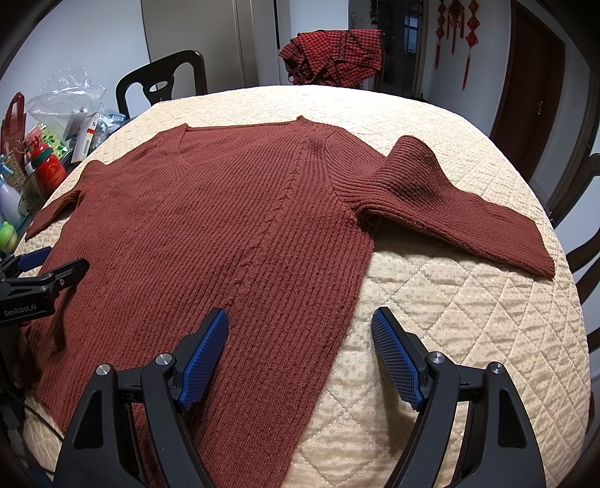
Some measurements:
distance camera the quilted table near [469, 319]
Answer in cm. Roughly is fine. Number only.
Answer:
10
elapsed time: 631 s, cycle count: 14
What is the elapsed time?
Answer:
The elapsed time is 631 s.
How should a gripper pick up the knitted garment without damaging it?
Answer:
Pinch gently and avoid stretching the knit.
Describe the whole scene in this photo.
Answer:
A reddish-brown knitted sweater is spread out on a table with a cream quilted cover, in what looks like a home. Black gripper jaws with blue pads reach in from the bottom and left edges. Dark chairs, assorted bottles and bags, and a doorway can be seen around the table.
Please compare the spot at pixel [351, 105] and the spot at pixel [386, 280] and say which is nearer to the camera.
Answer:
spot at pixel [386, 280]
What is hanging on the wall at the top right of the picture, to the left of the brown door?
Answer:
They are red hanging decorations.
